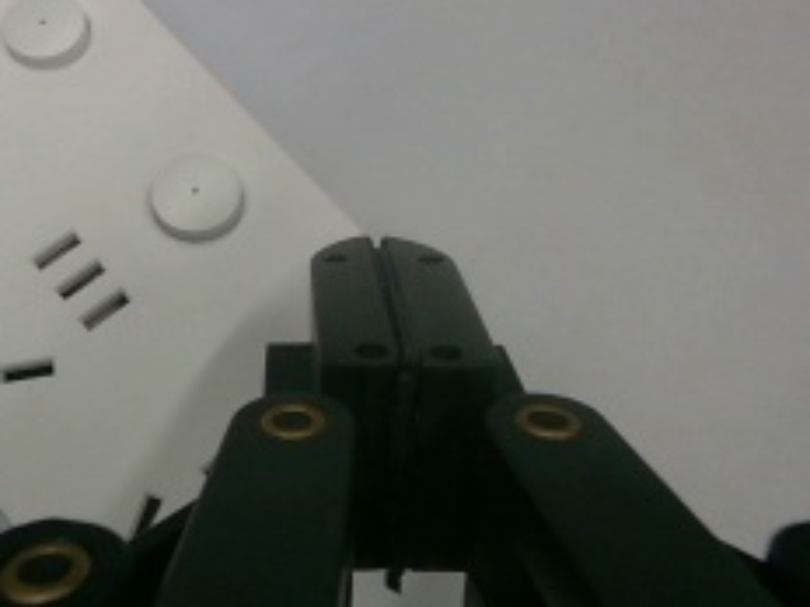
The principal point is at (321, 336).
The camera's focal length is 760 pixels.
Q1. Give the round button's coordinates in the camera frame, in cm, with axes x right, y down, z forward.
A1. (-1.9, -2.2, 11.8)

